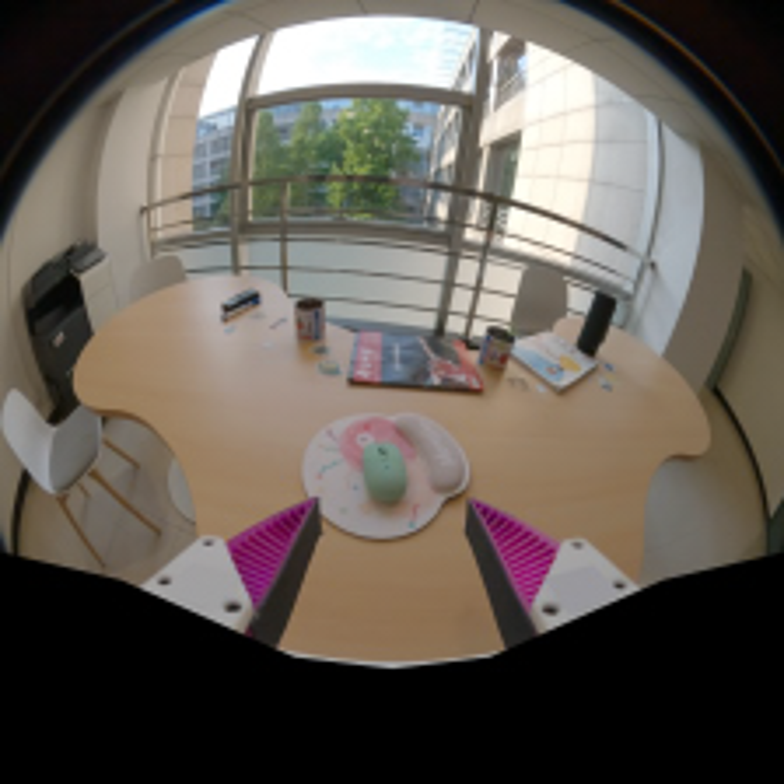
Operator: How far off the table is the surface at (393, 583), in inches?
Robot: Around 0.0 inches.
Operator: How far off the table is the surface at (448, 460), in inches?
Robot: Around 1.0 inches.
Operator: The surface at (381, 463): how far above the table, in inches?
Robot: Around 1.3 inches.
